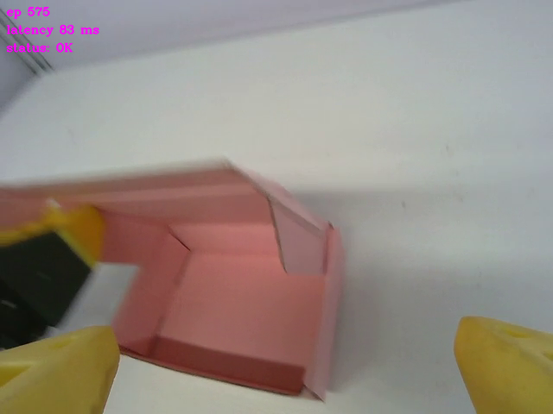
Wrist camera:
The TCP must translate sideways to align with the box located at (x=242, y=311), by 3.0 cm to the left.
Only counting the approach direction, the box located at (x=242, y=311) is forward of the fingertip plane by 13.4 cm.
